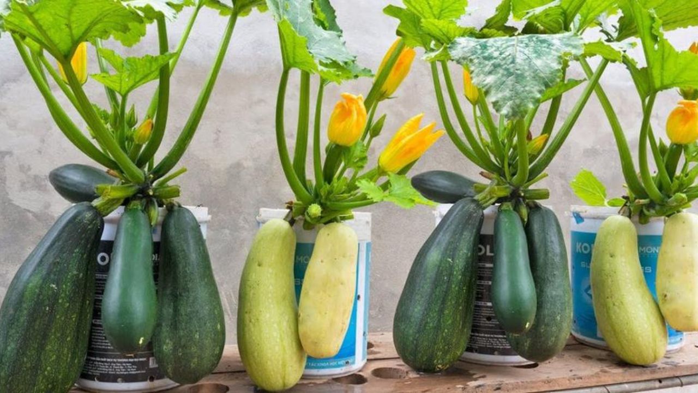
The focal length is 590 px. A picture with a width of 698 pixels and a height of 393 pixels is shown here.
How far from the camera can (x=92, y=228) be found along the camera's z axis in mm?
606

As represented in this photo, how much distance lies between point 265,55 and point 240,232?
0.40 metres

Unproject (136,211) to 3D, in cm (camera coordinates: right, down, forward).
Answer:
(-22, 2, 61)

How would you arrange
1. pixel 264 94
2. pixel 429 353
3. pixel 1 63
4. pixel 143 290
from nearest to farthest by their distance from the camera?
pixel 143 290 < pixel 429 353 < pixel 1 63 < pixel 264 94

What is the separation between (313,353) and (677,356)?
0.57m

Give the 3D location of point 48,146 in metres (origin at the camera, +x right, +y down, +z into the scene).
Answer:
(-0.59, -0.10, 1.16)

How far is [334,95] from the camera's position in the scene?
4.57 feet

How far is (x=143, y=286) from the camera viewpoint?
1.84 ft

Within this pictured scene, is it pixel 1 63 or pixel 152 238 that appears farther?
pixel 1 63

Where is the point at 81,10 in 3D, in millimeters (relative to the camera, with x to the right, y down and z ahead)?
(-236, -164, 523)

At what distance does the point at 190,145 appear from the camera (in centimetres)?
127

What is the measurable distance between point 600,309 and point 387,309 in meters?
0.69

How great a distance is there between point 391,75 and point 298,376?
0.40m

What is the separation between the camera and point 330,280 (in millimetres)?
666

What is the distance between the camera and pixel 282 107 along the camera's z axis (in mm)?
709

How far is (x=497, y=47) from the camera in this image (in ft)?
1.99

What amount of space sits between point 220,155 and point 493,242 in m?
0.73

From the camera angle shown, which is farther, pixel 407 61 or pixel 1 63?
pixel 1 63

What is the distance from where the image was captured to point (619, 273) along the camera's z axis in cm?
80

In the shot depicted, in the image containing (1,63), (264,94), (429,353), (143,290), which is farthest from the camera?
(264,94)

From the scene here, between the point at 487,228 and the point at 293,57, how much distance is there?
34cm

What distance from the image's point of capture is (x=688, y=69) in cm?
69

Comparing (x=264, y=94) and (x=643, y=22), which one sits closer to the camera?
(x=643, y=22)
